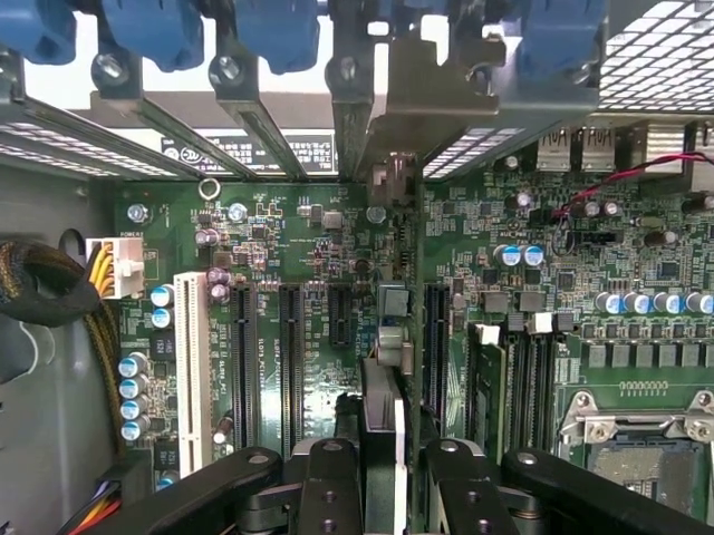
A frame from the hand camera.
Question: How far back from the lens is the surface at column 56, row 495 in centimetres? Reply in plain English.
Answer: It's 15.8cm away.

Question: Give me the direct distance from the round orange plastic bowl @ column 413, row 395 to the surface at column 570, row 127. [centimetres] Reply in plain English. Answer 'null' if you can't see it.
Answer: null

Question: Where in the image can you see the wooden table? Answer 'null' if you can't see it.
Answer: null

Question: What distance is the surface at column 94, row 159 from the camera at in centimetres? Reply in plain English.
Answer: It's roughly 13.3cm from the lens.

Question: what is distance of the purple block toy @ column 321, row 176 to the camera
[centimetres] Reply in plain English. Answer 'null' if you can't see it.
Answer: null

